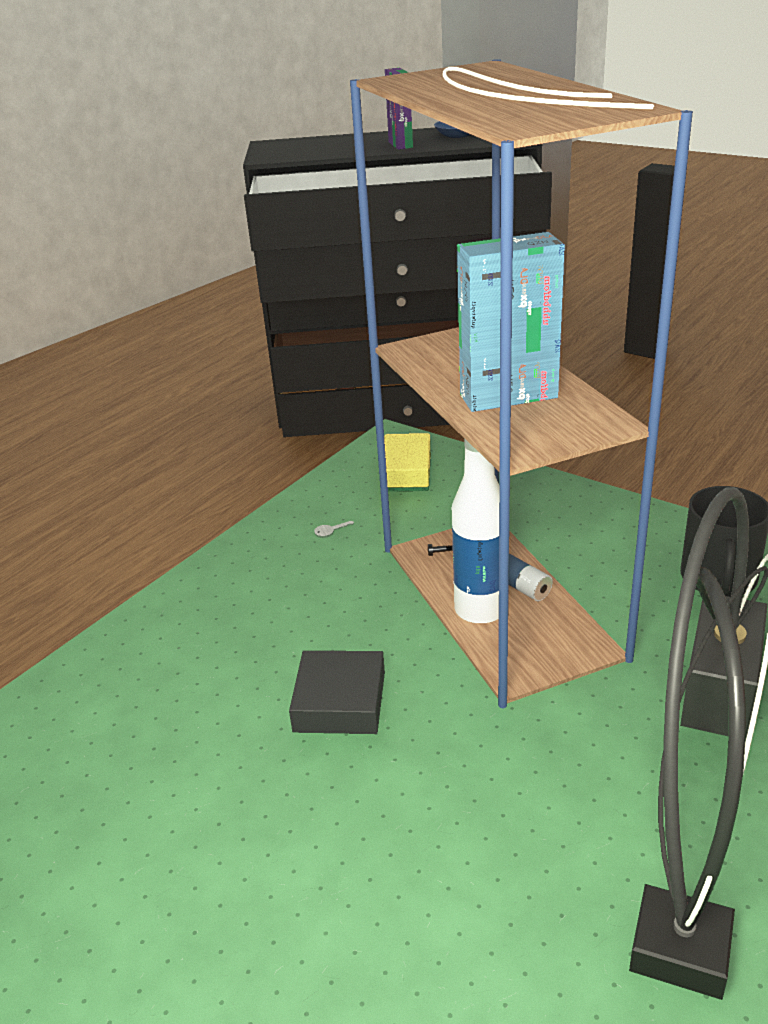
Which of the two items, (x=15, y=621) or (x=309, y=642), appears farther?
(x=15, y=621)

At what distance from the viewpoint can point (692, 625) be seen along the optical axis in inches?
42.45

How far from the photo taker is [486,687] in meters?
1.017

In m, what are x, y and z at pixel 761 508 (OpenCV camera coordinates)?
(0.432, -0.004, 1.112)

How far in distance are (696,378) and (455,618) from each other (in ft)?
7.173

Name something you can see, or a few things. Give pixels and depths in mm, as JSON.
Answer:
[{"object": "bottle", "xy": [476, 541], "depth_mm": 1033}]

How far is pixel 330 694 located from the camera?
3.206 ft

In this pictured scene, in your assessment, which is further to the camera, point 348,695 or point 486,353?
point 348,695

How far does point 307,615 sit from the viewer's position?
1134 mm

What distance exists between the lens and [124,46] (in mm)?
3390

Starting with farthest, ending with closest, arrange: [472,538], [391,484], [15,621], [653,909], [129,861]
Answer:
1. [15,621]
2. [391,484]
3. [472,538]
4. [129,861]
5. [653,909]

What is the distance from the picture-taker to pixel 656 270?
3.004 metres

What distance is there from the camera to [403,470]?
52.20 inches

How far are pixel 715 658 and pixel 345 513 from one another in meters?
0.549

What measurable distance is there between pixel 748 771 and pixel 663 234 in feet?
7.729

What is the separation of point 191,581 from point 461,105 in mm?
657

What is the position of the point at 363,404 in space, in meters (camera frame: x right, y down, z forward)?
(-0.059, -0.310, 2.798)

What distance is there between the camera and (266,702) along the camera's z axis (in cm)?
101.9
